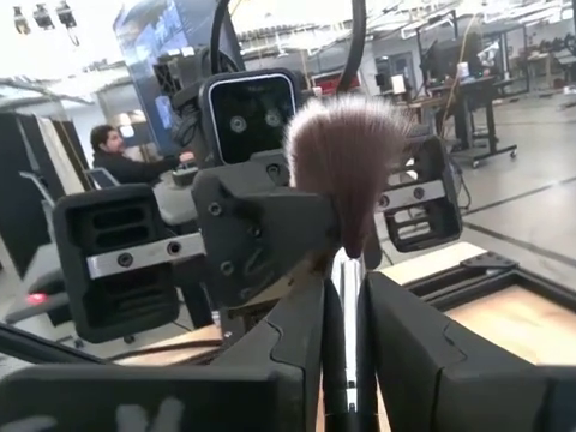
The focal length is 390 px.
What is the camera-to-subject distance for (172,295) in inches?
6.75

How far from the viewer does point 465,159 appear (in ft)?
14.22

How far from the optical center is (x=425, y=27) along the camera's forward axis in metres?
4.36

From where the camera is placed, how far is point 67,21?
159.95 inches

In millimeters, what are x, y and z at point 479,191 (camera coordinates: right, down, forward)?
(1778, -228, 3521)

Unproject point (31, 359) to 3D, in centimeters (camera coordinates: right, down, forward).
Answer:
(-27.2, 15.2, 42.3)

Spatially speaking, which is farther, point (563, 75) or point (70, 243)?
point (563, 75)

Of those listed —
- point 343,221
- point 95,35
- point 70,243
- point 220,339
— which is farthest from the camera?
point 95,35

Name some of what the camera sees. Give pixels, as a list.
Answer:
- person (114, 151)

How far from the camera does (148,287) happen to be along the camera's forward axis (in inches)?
6.76

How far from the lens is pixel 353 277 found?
96 millimetres

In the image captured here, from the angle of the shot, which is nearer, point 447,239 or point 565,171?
point 447,239

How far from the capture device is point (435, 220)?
0.19m

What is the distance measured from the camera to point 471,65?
4.35 m

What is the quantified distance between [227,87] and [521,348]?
0.43m

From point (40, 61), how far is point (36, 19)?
15.69 inches

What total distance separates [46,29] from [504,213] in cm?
467.2

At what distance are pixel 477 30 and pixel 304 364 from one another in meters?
5.23
